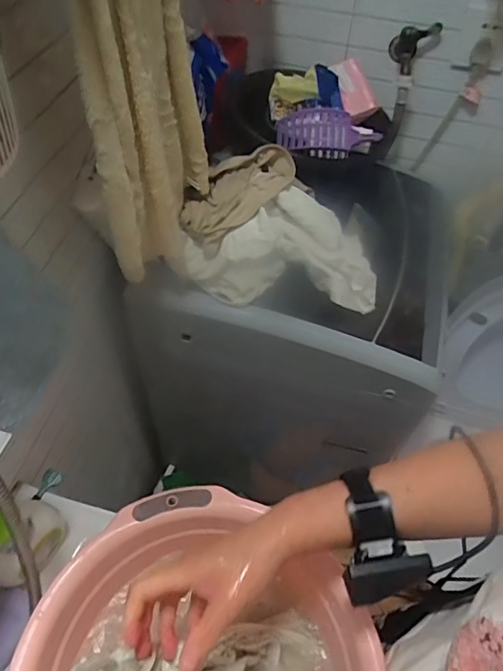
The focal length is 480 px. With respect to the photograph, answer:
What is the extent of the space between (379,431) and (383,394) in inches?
6.23

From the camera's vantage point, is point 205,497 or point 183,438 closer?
point 205,497

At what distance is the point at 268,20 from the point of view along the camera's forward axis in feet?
2.64

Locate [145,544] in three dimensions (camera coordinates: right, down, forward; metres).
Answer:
(-0.115, 0.228, 0.527)

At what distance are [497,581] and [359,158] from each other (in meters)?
0.68

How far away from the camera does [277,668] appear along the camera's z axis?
53.3 centimetres

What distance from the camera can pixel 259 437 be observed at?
1240 mm

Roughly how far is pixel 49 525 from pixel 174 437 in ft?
2.20

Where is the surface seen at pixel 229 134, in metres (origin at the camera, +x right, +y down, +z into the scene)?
(-0.039, -0.351, 0.850)

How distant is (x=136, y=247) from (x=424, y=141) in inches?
27.71

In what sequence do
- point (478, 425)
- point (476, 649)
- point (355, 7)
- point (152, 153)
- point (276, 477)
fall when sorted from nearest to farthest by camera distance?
point (476, 649) < point (152, 153) < point (355, 7) < point (478, 425) < point (276, 477)

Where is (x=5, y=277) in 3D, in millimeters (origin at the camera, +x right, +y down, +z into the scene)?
(-236, -55, 463)

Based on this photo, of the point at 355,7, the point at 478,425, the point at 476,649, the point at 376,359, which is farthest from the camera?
the point at 478,425

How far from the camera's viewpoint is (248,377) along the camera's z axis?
2.734 feet

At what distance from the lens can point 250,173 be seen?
0.71m

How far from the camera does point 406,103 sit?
2.934 feet

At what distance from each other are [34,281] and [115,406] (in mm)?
647

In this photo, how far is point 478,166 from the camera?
1.00 m

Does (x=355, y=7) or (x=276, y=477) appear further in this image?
(x=276, y=477)

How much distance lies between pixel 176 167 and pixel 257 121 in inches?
9.45

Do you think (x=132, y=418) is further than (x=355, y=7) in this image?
Yes

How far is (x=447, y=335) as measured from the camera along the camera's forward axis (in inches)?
41.24

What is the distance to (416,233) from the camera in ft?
3.14
